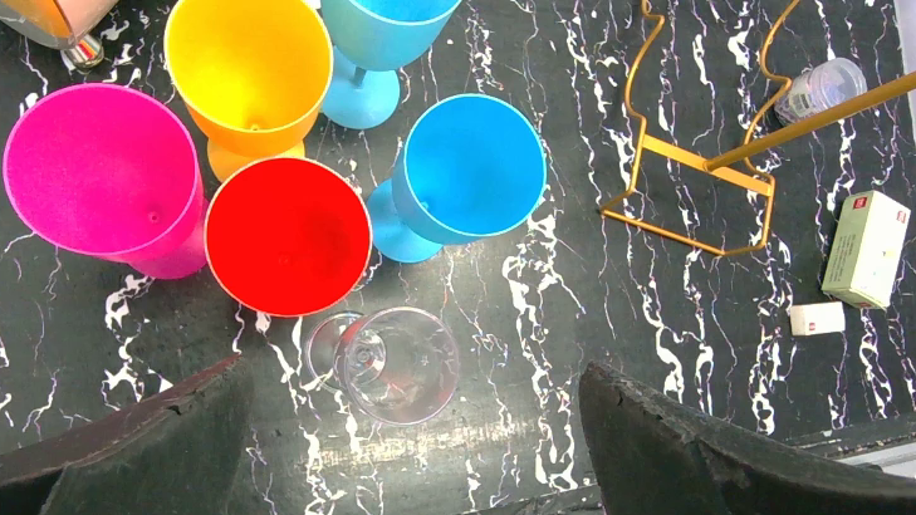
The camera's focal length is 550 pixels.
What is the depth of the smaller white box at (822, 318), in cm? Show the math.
True span ≈ 5.9 cm
Endpoints: (790, 321), (844, 316)
Span in the image = sqrt((844 - 790)^2 + (321 - 316)^2) = 54 px
Distance = focal length * true span / span in the image = 550 * 5.9 / 54 = 60.1 cm
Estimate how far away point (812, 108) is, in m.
0.539
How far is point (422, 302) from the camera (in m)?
0.465
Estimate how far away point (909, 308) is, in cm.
61.0
